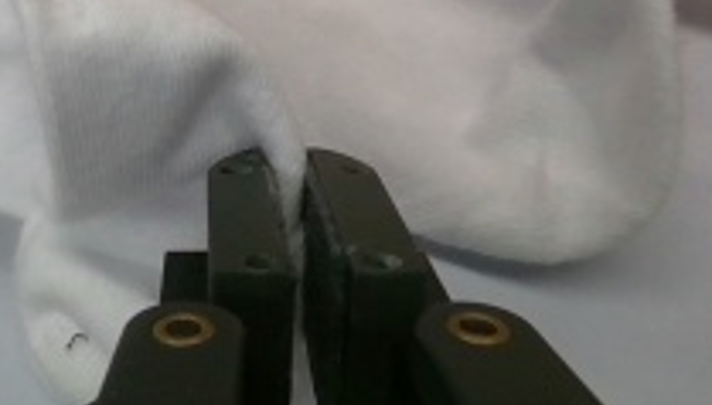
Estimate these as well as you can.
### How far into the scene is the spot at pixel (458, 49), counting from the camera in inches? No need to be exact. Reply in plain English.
From the lens, the spot at pixel (458, 49) is about 6 in away.

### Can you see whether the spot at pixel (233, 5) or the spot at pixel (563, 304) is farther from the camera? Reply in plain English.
When the spot at pixel (233, 5) and the spot at pixel (563, 304) are compared by camera distance, the farther is the spot at pixel (233, 5).

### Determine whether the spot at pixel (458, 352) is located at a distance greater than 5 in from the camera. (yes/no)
No

